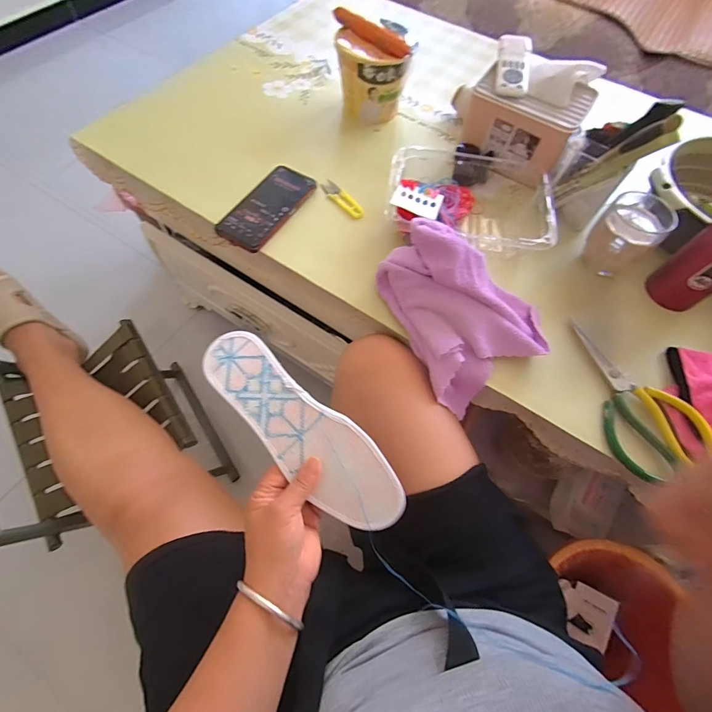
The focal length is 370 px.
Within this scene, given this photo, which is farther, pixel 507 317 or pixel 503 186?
pixel 503 186

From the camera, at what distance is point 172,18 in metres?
1.848

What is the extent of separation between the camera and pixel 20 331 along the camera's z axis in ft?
2.138

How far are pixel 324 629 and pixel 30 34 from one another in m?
2.569

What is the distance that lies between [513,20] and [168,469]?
1.446 metres

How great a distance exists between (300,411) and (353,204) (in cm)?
35.6

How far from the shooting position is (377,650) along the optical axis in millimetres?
324

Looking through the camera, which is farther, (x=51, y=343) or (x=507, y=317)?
(x=51, y=343)

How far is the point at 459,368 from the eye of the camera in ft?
1.437

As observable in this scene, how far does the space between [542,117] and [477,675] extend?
657mm

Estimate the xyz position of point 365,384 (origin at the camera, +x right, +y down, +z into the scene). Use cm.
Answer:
(1.2, 3.5, 44.9)

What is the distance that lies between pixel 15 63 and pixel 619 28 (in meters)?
2.301

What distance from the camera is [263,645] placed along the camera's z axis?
0.966 feet

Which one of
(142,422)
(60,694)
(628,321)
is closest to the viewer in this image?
(628,321)

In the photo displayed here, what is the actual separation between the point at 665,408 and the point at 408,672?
395 millimetres

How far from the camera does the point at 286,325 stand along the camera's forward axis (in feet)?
2.392

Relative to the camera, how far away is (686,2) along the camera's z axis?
1.083 meters

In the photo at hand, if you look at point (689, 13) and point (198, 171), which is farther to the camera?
point (689, 13)

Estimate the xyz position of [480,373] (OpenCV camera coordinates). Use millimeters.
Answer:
(151, 21, 451)

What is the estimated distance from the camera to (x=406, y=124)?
26.60 inches

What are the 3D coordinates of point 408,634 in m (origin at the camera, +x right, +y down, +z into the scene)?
(0.046, 0.246, 0.328)

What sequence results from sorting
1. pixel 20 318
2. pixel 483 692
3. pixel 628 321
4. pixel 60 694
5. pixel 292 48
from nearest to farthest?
pixel 483 692 → pixel 628 321 → pixel 20 318 → pixel 292 48 → pixel 60 694

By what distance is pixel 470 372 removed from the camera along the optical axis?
45.2 cm
